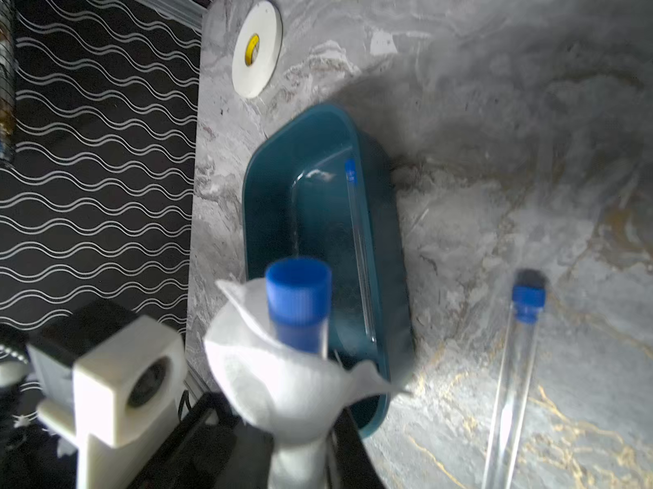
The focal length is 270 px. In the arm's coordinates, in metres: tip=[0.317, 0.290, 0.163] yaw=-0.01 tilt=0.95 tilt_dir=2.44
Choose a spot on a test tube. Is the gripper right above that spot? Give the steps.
Test tube: at (528, 298)
Going straight down, the gripper lands at: (461, 328)
Gap right in the picture ≈ 0.042 m
Gap up in the picture ≈ 0.024 m
Picture right, in the arm's axes = (cos(yaw), sin(yaw)) = (cos(-0.01), sin(-0.01)) = (1.000, -0.010)
Picture up, in the arm's axes = (-sin(yaw), cos(yaw)) = (0.010, 1.000)
Move = gap right × picture right + gap up × picture up = 0.042 × (1.000, -0.010) + 0.024 × (0.010, 1.000) = (0.042, 0.024) m
Target = tip + move = (0.317, 0.290) + (0.042, 0.024) = (0.359, 0.314) m
Length of the move = √(0.042² + 0.024²) = 0.048 m
Lined up (within 0.02 m)? 0.048 ≥ 0.02, so no
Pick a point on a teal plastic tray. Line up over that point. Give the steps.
Teal plastic tray: at (294, 194)
Going straight down, the gripper lands at: (461, 328)
Gap right in the picture ≈ -0.178 m
Gap up in the picture ≈ 0.121 m
Picture right, in the arm's axes = (cos(yaw), sin(yaw)) = (cos(-0.01), sin(-0.01)) = (1.000, -0.010)
Picture up, in the arm's axes = (-sin(yaw), cos(yaw)) = (0.010, 1.000)
Move = gap right × picture right + gap up × picture up = -0.178 × (1.000, -0.010) + 0.121 × (0.010, 1.000) = (-0.177, 0.123) m
Target = tip + move = (0.317, 0.290) + (-0.177, 0.123) = (0.140, 0.413) m
Length of the move = √((-0.177)² + 0.123²) = 0.216 m
Already lined up (within 0.02 m)? 0.216 ≥ 0.02, so no
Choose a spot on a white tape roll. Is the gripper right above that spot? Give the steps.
White tape roll: at (256, 53)
Going straight down, the gripper lands at: (461, 328)
Gap right in the picture ≈ -0.261 m
Gap up in the picture ≈ 0.333 m
Picture right, in the arm's axes = (cos(yaw), sin(yaw)) = (cos(-0.01), sin(-0.01)) = (1.000, -0.010)
Picture up, in the arm's axes = (-sin(yaw), cos(yaw)) = (0.010, 1.000)
Move = gap right × picture right + gap up × picture up = -0.261 × (1.000, -0.010) + 0.333 × (0.010, 1.000) = (-0.258, 0.336) m
Target = tip + move = (0.317, 0.290) + (-0.258, 0.336) = (0.059, 0.626) m
Length of the move = √((-0.258)² + 0.336²) = 0.424 m
Lined up (within 0.02 m)? 0.424 ≥ 0.02, so no
